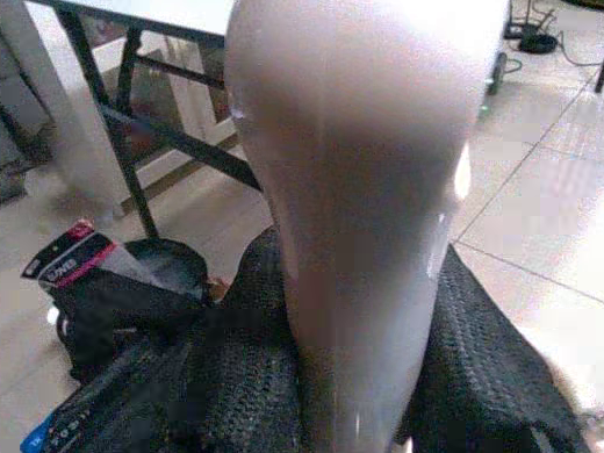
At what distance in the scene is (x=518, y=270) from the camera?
1.06 m

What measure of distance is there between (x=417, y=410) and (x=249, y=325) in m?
0.03

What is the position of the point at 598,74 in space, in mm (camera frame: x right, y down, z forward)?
(1040, -531, 1640)

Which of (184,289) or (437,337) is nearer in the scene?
(437,337)

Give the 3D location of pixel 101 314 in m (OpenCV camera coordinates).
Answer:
(-0.324, 0.142, 0.767)

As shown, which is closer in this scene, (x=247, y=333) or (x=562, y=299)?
(x=247, y=333)

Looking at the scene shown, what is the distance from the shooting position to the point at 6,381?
99.4 centimetres

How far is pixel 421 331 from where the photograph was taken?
60mm

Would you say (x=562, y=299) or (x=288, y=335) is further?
(x=562, y=299)

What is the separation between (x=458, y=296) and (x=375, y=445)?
0.02 meters

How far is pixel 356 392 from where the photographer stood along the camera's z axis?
0.204 ft

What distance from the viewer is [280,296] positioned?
6.5cm

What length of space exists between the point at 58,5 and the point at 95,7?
12.2cm

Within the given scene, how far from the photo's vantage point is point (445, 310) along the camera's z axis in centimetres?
6.4

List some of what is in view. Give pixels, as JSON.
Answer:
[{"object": "broom handle", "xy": [368, 171]}]

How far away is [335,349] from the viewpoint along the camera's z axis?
0.06 m

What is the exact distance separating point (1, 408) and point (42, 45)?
2.517 feet

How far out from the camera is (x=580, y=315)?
3.137 ft
